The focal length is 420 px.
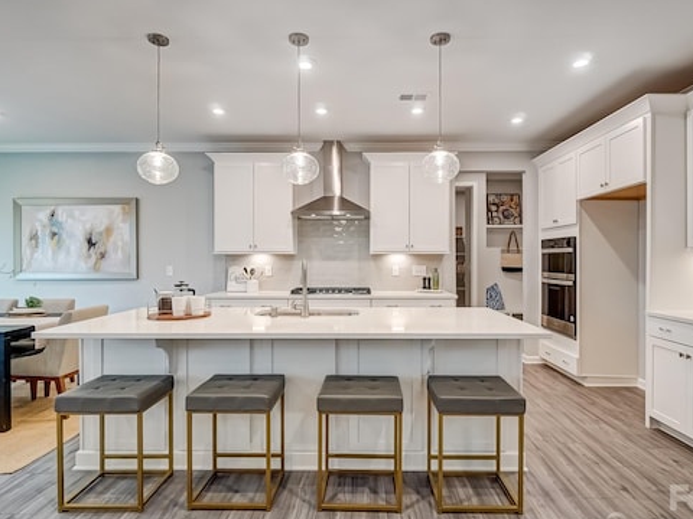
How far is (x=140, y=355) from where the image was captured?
2.60 metres

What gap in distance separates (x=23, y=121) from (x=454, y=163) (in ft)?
14.6

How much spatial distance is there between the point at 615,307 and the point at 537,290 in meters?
1.02

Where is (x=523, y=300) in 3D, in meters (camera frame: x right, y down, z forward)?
(2.24, 0.52, 5.27)

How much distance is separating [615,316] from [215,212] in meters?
4.45

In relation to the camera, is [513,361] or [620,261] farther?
[620,261]

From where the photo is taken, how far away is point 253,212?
4965mm

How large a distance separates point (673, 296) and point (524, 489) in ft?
6.34

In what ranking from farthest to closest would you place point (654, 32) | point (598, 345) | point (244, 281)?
point (244, 281) → point (598, 345) → point (654, 32)

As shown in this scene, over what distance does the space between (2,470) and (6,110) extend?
3340 millimetres

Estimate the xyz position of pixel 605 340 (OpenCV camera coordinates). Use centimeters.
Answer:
(261, 82, 416)

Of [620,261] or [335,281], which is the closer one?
[620,261]

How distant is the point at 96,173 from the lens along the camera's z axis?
17.7 feet

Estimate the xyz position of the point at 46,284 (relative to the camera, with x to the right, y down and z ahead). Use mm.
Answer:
(-3784, 325, 5417)

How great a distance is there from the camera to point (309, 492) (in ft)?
7.56

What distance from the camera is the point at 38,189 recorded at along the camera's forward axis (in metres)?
5.42

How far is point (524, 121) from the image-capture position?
4342 mm

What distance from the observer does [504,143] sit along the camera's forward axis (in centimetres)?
510

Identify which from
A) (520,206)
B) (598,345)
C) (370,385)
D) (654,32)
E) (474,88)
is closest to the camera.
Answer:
(370,385)

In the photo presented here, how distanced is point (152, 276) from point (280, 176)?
2094mm

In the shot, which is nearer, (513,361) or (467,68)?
(513,361)

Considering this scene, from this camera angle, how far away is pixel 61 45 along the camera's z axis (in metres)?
2.89

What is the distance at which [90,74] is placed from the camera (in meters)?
3.33
